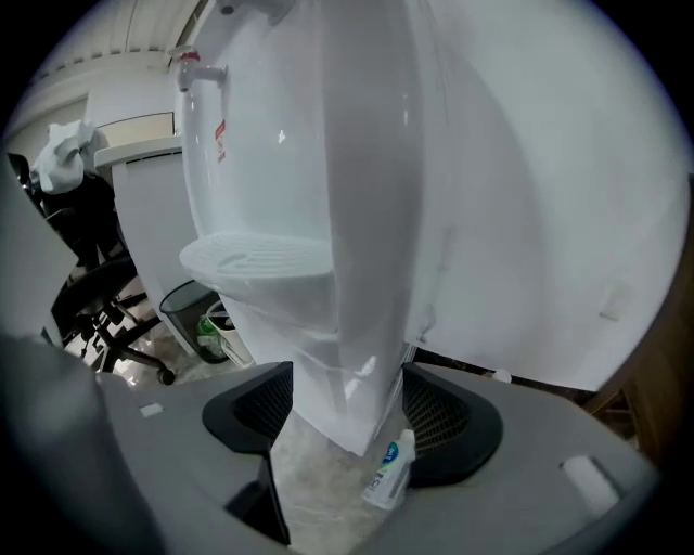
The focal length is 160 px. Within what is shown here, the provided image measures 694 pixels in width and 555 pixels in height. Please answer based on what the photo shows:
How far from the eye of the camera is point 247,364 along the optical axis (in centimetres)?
38.8

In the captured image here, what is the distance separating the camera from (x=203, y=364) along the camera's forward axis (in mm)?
435

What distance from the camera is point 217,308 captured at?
432 millimetres

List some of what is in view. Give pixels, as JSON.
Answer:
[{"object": "small bottle", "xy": [390, 467]}]
